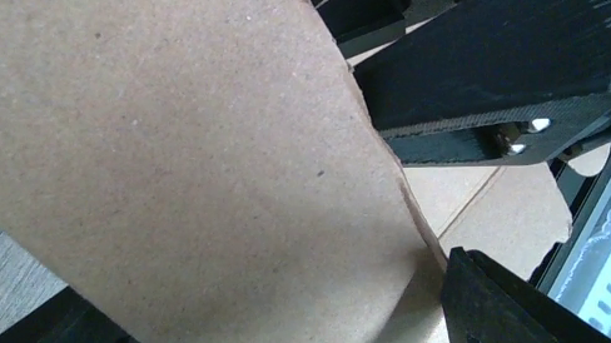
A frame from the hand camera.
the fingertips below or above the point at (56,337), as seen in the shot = above
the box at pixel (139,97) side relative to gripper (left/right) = left
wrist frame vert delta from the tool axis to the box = up: 2 inches
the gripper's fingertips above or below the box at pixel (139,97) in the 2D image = below
